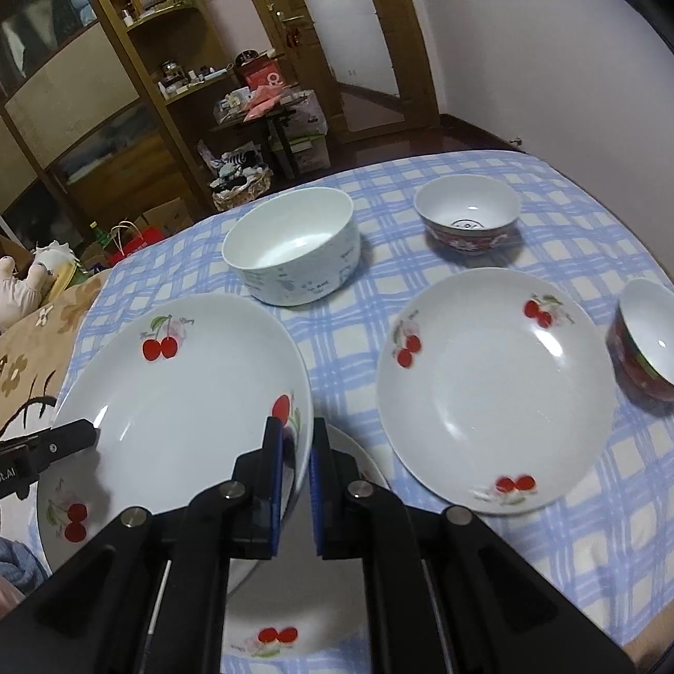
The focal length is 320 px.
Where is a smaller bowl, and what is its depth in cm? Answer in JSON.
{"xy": [469, 212], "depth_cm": 30.0}
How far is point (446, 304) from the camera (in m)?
0.237
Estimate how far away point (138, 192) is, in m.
1.336
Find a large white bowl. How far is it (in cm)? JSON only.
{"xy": [316, 247], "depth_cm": 26.6}
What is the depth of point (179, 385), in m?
0.181
